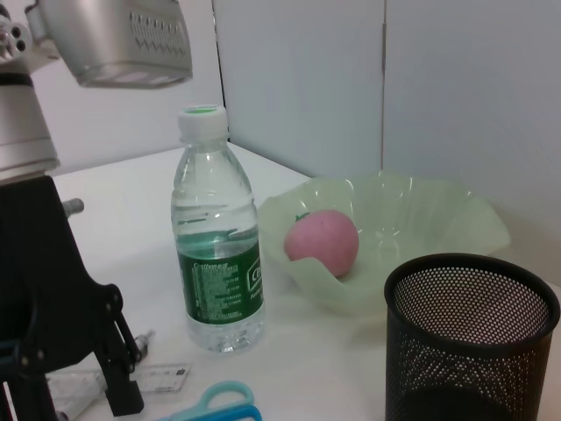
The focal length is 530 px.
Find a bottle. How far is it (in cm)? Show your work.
Position in the image: (213, 206)
Endpoints: (205, 106), (225, 352)
Size in the image = √((225 - 205)² + (352 - 106)²) = 247 px
Real size ≈ 17.8 cm
Depth = focal length · real size / size in the image = 530 · 17.8 / 247 = 38.2 cm
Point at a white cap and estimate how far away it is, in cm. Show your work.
Position in the image: (203, 123)
Endpoints: (180, 126), (226, 120)
Size in the image = √((226 - 180)² + (126 - 120)²) = 46 px
Real size ≈ 2.9 cm
Depth = focal length · real size / size in the image = 530 · 2.9 / 46 = 33.4 cm
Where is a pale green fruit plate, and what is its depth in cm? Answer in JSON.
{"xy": [408, 218], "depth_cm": 53.3}
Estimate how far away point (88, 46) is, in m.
0.24
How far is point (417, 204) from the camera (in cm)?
52.8
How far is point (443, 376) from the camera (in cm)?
24.7
